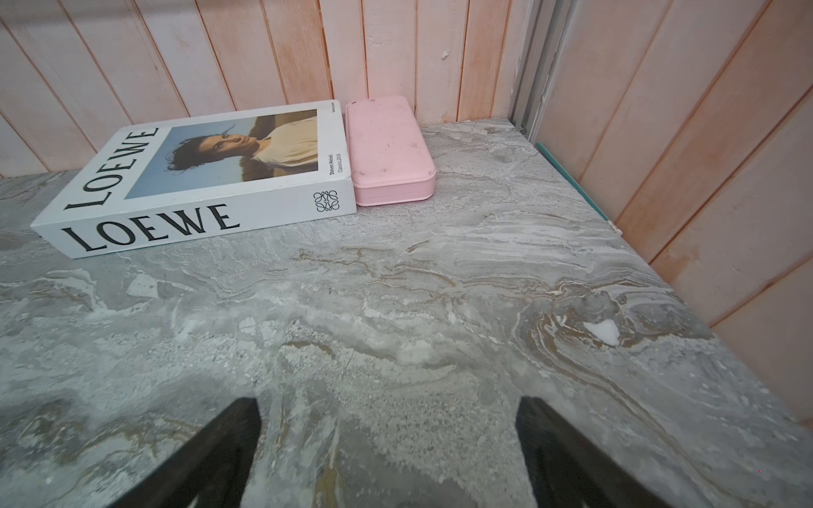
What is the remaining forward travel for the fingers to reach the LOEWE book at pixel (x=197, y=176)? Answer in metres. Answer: 0.213 m from the fingertips.
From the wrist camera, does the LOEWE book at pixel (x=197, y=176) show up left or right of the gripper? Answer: Left.
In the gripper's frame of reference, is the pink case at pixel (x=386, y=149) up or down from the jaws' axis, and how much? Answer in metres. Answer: It's 0.042 m up.
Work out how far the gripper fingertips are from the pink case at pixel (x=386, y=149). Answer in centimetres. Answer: That's about 26.2 cm.
